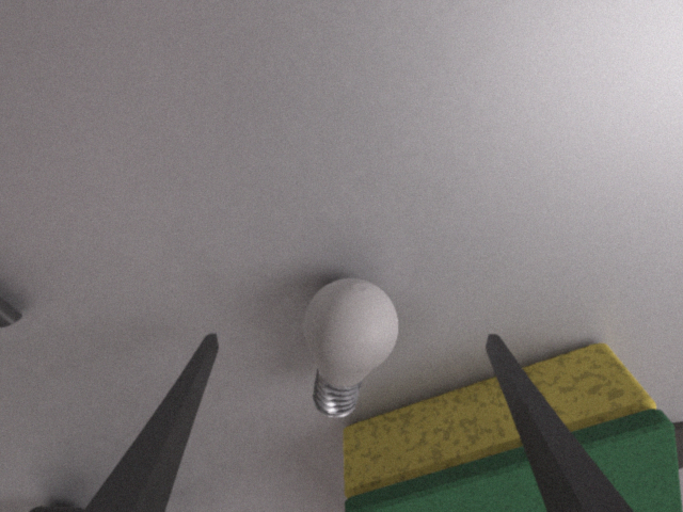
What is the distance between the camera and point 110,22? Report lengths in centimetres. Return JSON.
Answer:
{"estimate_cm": 8.7}
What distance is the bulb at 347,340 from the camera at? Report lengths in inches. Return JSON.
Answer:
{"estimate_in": 3.9}
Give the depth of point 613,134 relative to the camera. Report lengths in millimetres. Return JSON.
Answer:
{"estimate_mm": 100}
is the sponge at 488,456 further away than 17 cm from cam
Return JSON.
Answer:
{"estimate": false}
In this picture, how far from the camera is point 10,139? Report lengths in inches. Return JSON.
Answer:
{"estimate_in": 3.9}
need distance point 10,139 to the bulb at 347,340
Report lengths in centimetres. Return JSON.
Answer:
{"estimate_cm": 9.3}
